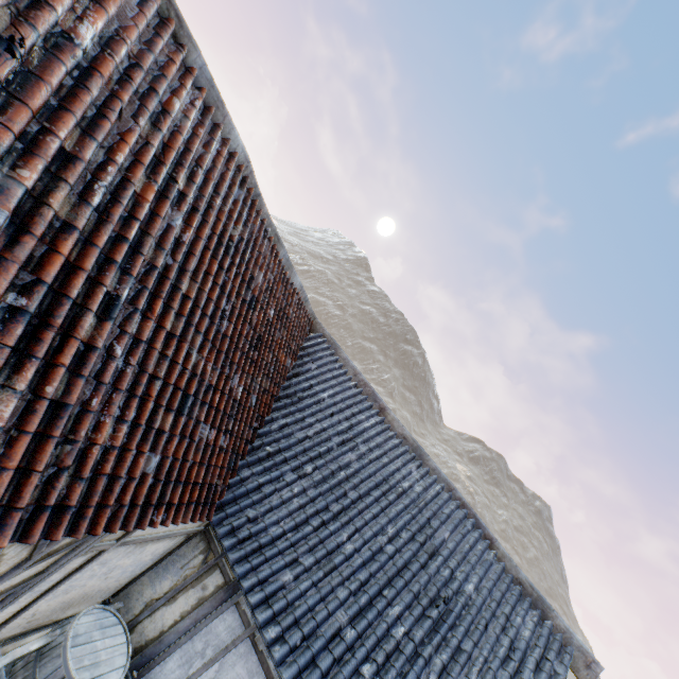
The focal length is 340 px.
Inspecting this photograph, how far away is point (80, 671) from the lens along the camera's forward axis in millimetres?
3719

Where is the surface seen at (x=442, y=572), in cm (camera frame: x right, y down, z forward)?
(160, 360, 525)

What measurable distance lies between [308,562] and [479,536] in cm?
317

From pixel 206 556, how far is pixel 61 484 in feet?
11.6

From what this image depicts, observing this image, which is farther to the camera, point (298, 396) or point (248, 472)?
point (298, 396)

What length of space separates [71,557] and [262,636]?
2260mm

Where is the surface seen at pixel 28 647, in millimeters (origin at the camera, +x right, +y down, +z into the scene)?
(-3262, 3229, 3557)

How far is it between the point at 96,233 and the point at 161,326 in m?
0.99

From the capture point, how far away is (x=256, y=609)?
4.04 metres

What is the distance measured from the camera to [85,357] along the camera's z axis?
252cm

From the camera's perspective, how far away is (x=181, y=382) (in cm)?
360

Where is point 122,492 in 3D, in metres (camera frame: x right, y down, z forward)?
(-1.91, 1.35, 2.99)

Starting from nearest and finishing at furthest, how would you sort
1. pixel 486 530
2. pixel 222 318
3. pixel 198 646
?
pixel 222 318 → pixel 198 646 → pixel 486 530

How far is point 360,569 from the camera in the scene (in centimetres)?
484

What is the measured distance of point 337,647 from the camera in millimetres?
4066

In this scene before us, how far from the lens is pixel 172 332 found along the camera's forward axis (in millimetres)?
3416

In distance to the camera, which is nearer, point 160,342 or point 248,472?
point 160,342

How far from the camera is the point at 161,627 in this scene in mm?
4824

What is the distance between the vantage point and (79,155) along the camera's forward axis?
2334mm

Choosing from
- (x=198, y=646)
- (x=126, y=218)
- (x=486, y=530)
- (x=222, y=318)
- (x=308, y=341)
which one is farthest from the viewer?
(x=308, y=341)

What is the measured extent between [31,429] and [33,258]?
109 cm

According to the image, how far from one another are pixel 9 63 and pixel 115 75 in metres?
0.85

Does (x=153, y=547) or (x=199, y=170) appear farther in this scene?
(x=153, y=547)
